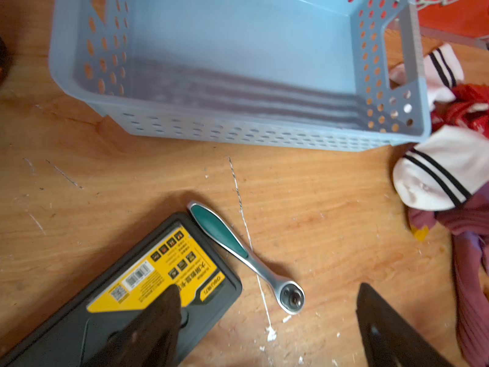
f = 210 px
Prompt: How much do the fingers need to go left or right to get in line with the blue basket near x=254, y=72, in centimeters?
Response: 1.4 cm left

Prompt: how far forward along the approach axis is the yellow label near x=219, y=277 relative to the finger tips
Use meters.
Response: 0.058 m

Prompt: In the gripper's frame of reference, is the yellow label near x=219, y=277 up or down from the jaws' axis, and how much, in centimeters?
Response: 6.1 cm down

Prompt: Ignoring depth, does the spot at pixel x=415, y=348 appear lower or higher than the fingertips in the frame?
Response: lower

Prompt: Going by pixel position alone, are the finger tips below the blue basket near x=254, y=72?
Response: yes

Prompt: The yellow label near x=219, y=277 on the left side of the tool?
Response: yes

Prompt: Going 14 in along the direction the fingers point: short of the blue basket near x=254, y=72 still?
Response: no

